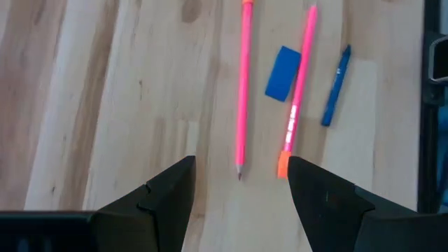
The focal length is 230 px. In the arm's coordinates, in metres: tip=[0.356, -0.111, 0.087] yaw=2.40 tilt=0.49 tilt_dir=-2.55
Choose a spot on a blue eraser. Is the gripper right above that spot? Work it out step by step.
Blue eraser: pixel (283, 63)
Where the gripper would land: (223, 162)
Offset right in the image ≈ 0.059 m
Offset up in the image ≈ 0.094 m
Image right, in the arm's axes = (cos(yaw), sin(yaw)) = (cos(2.40), sin(2.40)) = (-0.737, 0.675)
Image up, in the arm's axes = (-sin(yaw), cos(yaw)) = (-0.675, -0.737)
Move = offset right × image right + offset up × image up = 0.059 × (-0.737, 0.675) + 0.094 × (-0.675, -0.737) = (-0.107, -0.029) m
Target = tip + move = (0.356, -0.111) + (-0.107, -0.029) = (0.249, -0.140) m
Distance to move = √((-0.107)² + (-0.029)²) = 0.111 m
Lined up (within 0.02 m)? 0.111 ≥ 0.02, so no
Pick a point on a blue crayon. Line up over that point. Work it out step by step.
Blue crayon: pixel (335, 86)
Where the gripper would land: (223, 162)
Offset right in the image ≈ 0.111 m
Offset up in the image ≈ 0.073 m
Image right, in the arm's axes = (cos(yaw), sin(yaw)) = (cos(2.40), sin(2.40)) = (-0.737, 0.675)
Image up, in the arm's axes = (-sin(yaw), cos(yaw)) = (-0.675, -0.737)
Move = offset right × image right + offset up × image up = 0.111 × (-0.737, 0.675) + 0.073 × (-0.675, -0.737) = (-0.131, 0.021) m
Target = tip + move = (0.356, -0.111) + (-0.131, 0.021) = (0.225, -0.090) m
Distance to move = √((-0.131)² + 0.021²) = 0.133 m
Already lined up (within 0.02 m)? 0.133 ≥ 0.02, so no
